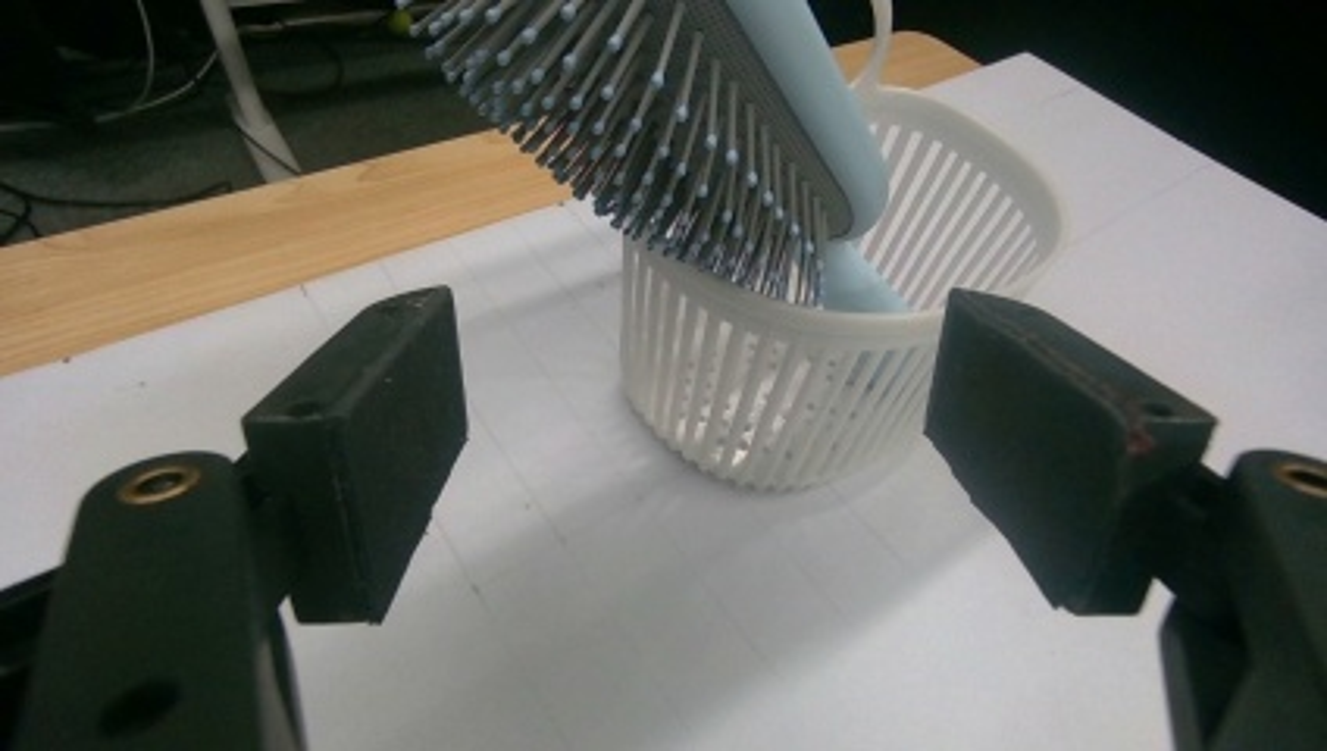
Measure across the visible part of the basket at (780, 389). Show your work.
Real size ≈ 15.6 cm
Opposite edges: (671, 444), (985, 130)
Apparent size = √((985 - 671)² + (444 - 130)²) = 444 px
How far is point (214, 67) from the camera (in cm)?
148.6
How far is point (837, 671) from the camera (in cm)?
20.3
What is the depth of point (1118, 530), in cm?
7.4
